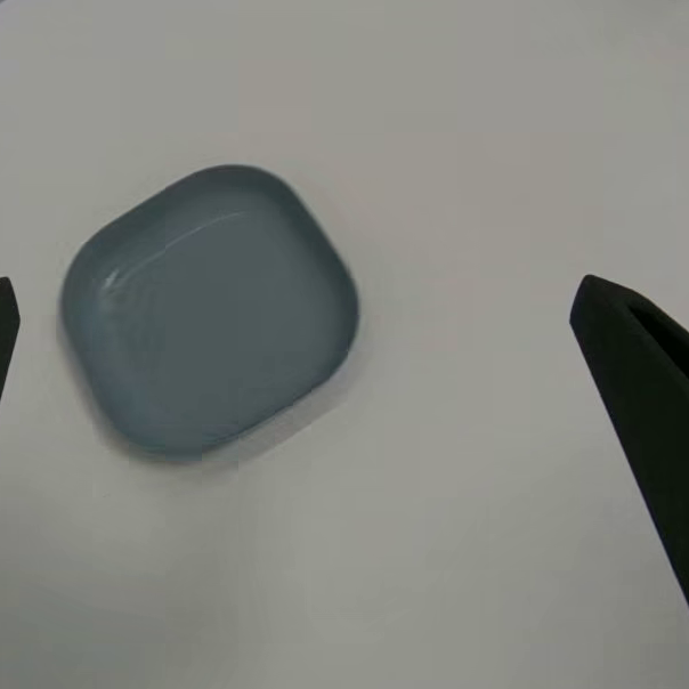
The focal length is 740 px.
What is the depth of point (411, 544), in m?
0.315
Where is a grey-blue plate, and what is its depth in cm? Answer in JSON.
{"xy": [210, 302], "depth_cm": 37.4}
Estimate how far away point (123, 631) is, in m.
0.334
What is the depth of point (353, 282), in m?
0.346
